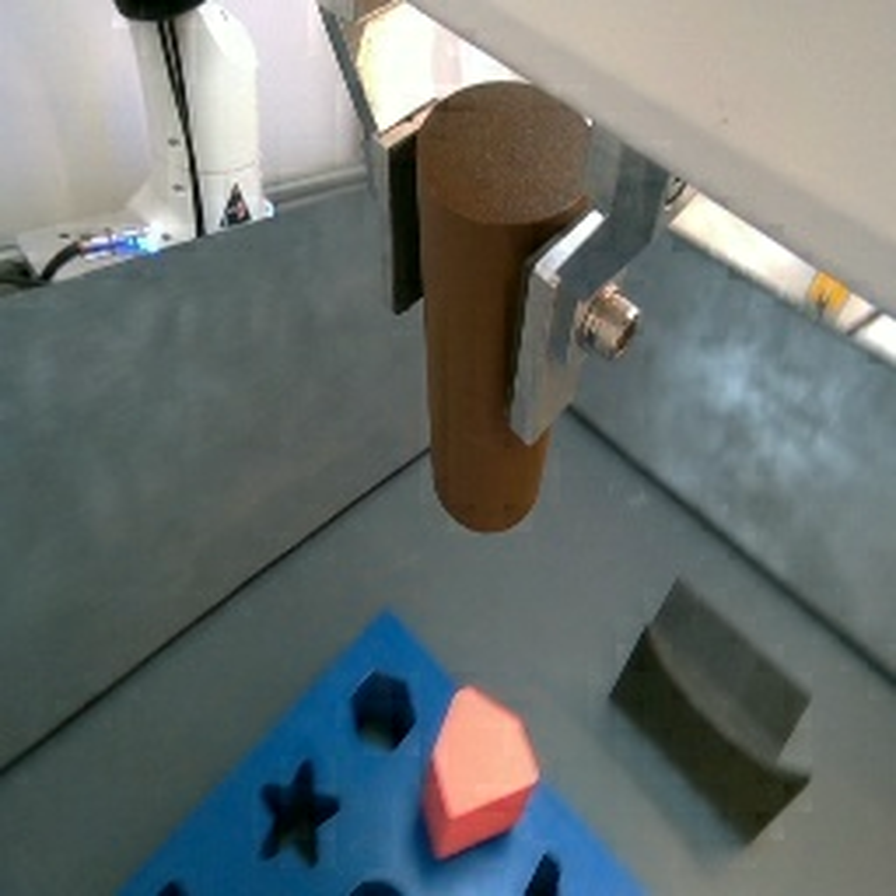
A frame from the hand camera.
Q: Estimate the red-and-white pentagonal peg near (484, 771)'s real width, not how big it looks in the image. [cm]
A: about 5.1 centimetres
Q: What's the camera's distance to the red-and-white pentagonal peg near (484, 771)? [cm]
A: about 28.9 centimetres
